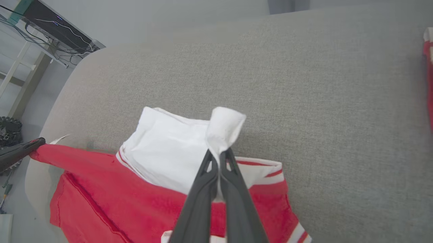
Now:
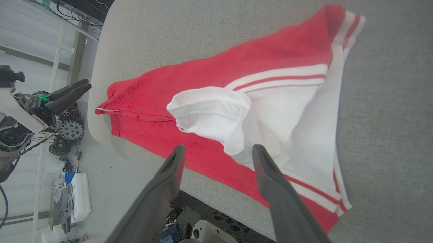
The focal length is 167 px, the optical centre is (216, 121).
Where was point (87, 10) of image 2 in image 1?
[60, 36]
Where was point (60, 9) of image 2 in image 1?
[28, 29]
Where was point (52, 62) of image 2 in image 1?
[4, 76]
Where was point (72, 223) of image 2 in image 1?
out of view
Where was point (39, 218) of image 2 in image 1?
out of view
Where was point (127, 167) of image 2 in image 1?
hidden
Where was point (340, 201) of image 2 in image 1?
out of view
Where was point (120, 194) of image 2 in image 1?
out of view
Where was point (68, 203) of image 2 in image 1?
out of view
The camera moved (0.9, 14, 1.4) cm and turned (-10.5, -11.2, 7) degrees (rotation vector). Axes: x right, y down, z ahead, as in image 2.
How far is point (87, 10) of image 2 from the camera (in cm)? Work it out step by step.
In image 1: (60, 36)
Lens distortion: too large to triangulate
Depth: about 123.3 cm
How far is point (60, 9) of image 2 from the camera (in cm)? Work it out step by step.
In image 1: (28, 29)
Lens distortion: too large to triangulate
Depth: about 125.6 cm
